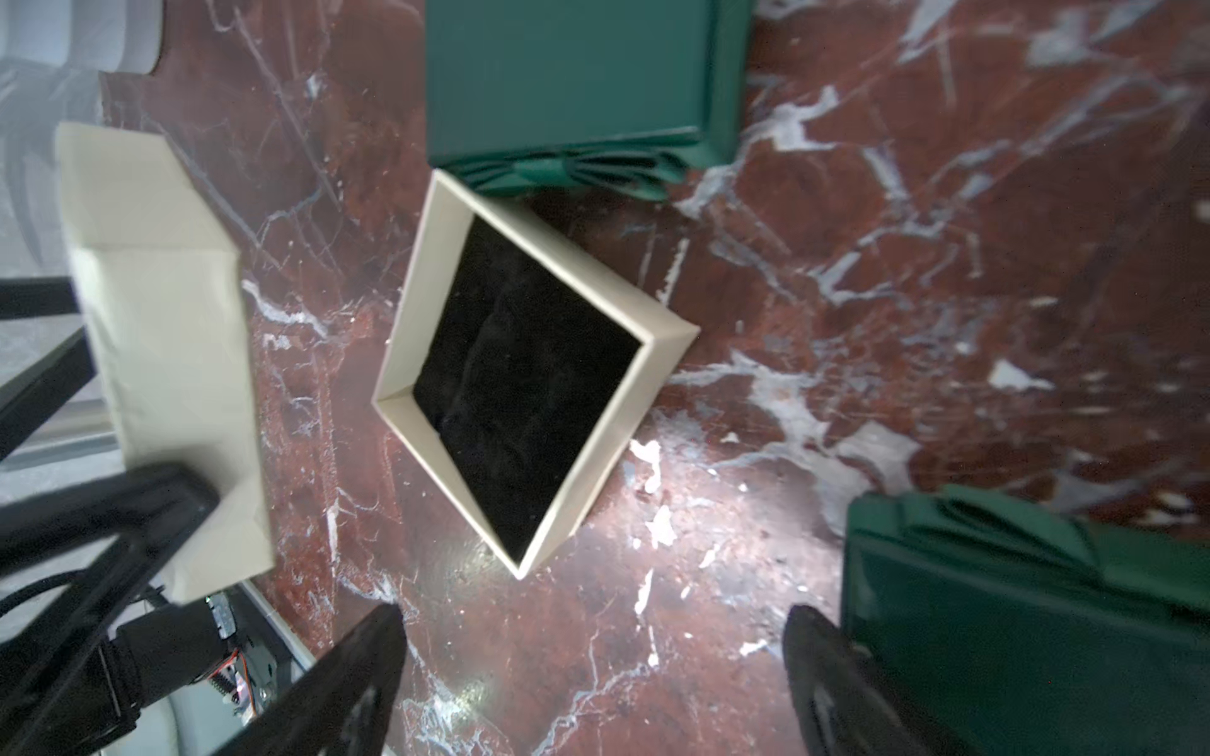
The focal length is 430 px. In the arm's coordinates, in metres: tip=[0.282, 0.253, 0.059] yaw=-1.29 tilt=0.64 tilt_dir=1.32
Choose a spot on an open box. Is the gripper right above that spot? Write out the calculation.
Open box: at (602, 451)
Spot straight below the gripper: (678, 526)
Error right in the image ~ -0.015 m
Error up in the image ~ 0.027 m
Image right, in the arm's axes = (cos(yaw), sin(yaw)) = (cos(-1.29), sin(-1.29)) = (0.277, -0.961)
Image up, in the arm's axes = (-sin(yaw), cos(yaw)) = (0.961, 0.277)
Move = error right * image right + error up * image up = -0.015 * (0.277, -0.961) + 0.027 * (0.961, 0.277) = (0.022, 0.022) m
Target = tip + move = (0.282, 0.253) + (0.022, 0.022) = (0.304, 0.275) m
Length of the move = sqrt(0.022**2 + 0.022**2) = 0.031 m
Lined up (within 0.02 m)? 0.031 >= 0.02, so no
